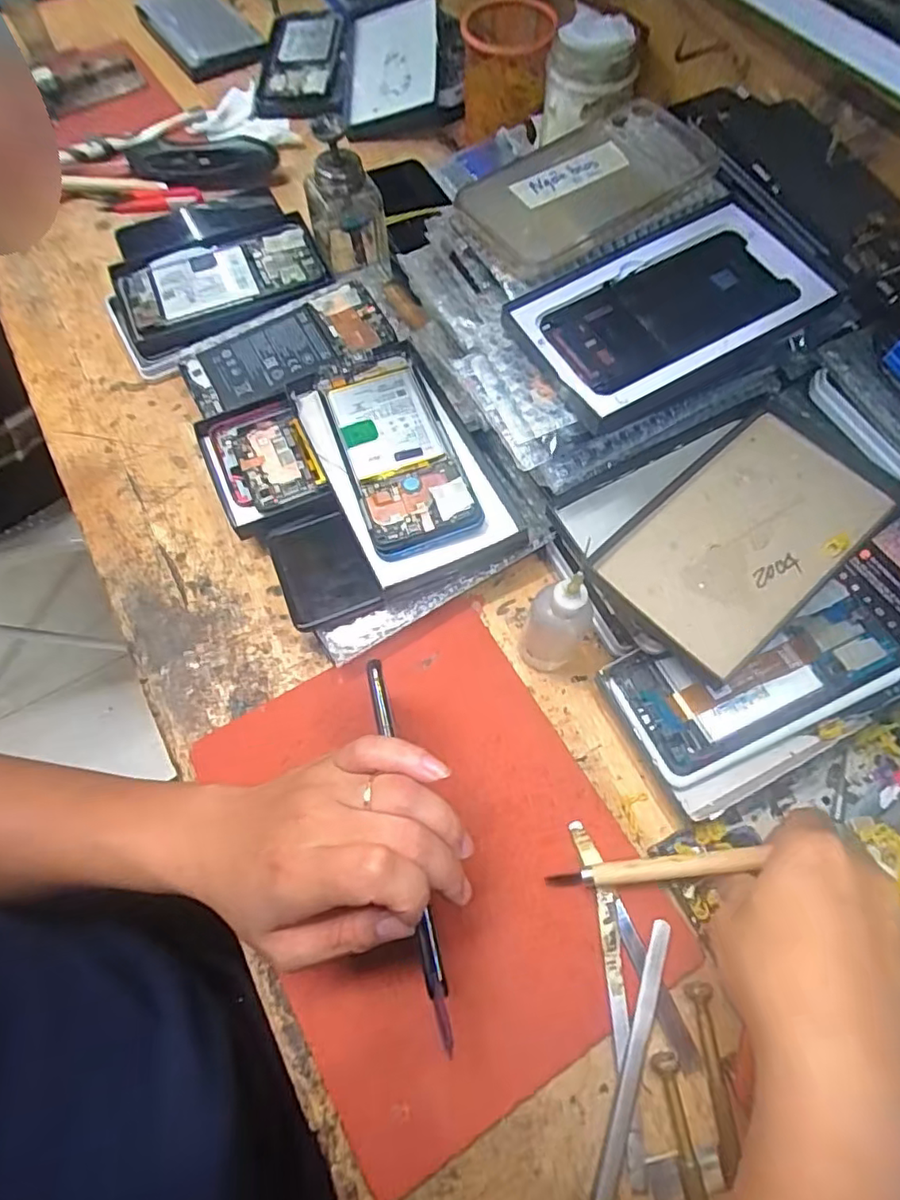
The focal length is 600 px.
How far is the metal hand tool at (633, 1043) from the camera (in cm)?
31.2
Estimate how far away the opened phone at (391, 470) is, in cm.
42.1
